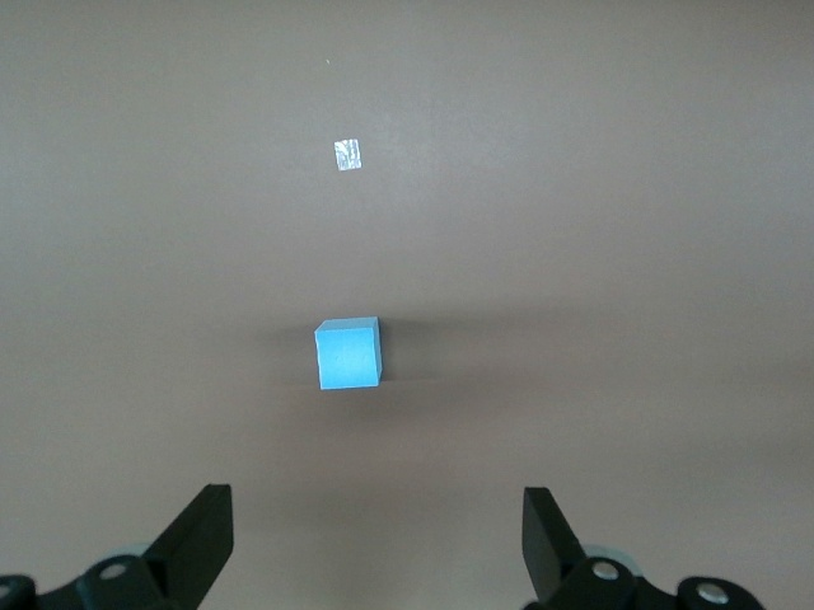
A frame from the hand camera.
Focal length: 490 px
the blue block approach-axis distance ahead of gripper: 12.4 inches
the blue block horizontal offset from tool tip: left 1.9 inches
